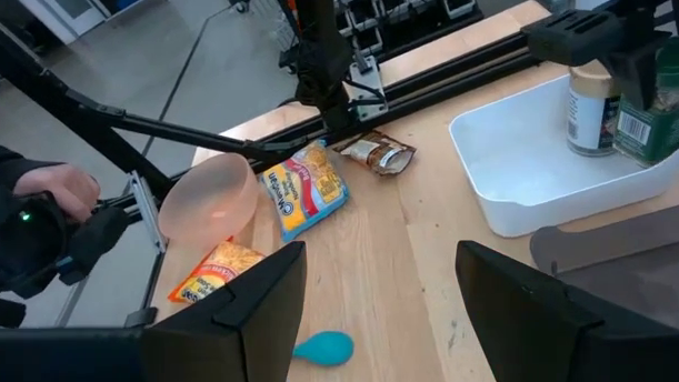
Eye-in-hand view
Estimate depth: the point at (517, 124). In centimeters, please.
43.1 centimeters
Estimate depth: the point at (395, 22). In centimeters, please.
210.3 centimeters
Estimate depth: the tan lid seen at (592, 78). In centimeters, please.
33.5 centimeters
